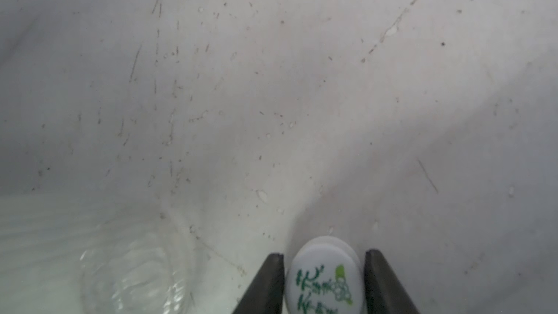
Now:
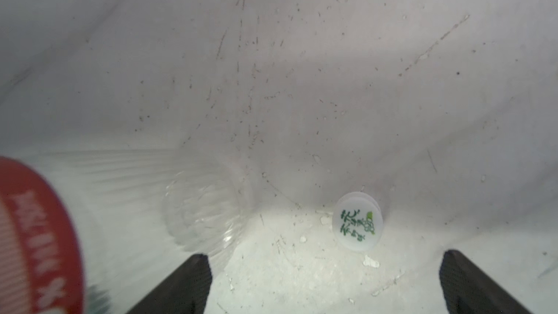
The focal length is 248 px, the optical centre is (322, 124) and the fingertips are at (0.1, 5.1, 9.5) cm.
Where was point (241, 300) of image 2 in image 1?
out of view
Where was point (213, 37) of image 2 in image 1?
[126, 56]
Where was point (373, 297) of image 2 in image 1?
out of view
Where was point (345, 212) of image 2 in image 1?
[301, 274]
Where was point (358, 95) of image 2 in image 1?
[310, 98]
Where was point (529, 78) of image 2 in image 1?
[547, 33]
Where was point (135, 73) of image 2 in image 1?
[38, 115]
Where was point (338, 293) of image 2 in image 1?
out of view
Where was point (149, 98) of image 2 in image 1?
[50, 144]
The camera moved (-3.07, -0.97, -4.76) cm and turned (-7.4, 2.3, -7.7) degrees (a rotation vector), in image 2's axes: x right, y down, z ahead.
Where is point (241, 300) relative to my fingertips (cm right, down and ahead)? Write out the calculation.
In image 1: out of view, so can't triangulate
Depth ≈ 16.1 cm
Right of the camera ≈ -5.3 cm
Down from the camera ≈ 10.7 cm
From the fingertips = (right, down, depth) - fingertips = (-5.3, 10.7, 16.1) - (0.1, 5.1, 9.5) = (-5.4, 5.6, 6.6) cm
Is that point where the fingertips would close? no
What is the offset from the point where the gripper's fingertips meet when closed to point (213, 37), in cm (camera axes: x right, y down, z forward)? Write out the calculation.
In image 1: (126, 56)
Lens distortion: small
Without the rotation = (126, 56) rotated by (7.4, -2.3, 7.7) degrees = (112, -12)
Parallax in x = 112 - 213 = -101 px
Pixels from centre = 112 - 322 = -210 px
Depth = (focal length * move right - pixels from centre * move ahead) / parallax = (248 * (-3.07) - (-210) * (-4.76)) / (-101) = (-761.36 - 999.6) / (-101) = -1760.96 / (-101) = 17.4 cm
Right of the camera ≈ -7.6 cm
Down from the camera ≈ -5.7 cm
From the fingertips = (right, down, depth) - fingertips = (-7.6, -5.7, 17.4) - (0.1, 5.1, 9.5) = (-7.7, -10.8, 7.9) cm
Is that point where the fingertips would close? no
